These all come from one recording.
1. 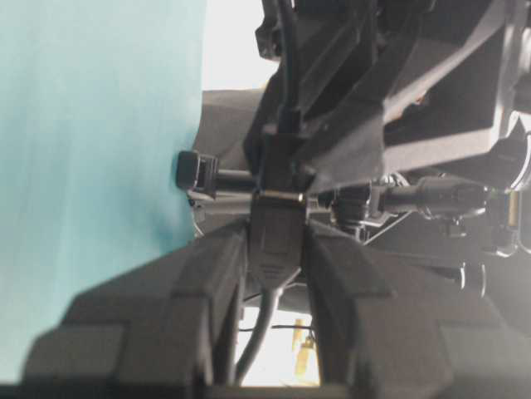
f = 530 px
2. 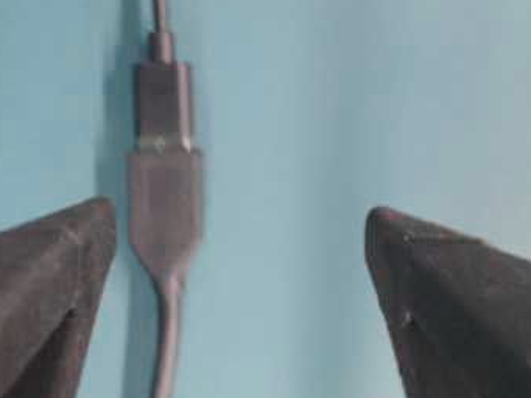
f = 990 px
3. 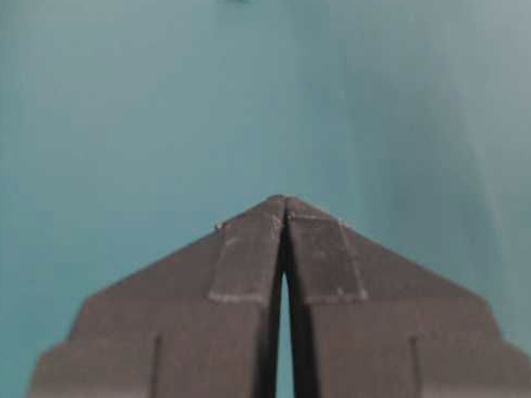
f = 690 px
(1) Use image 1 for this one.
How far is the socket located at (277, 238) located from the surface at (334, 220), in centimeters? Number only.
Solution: 37.6
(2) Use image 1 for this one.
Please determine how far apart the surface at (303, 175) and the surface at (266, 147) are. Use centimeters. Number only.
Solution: 1.5
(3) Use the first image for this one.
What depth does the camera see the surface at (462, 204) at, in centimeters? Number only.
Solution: 47.4
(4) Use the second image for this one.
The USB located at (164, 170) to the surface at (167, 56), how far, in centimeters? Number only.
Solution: 3.0
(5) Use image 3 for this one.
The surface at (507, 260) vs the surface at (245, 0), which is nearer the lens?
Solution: surface at (507, 260)
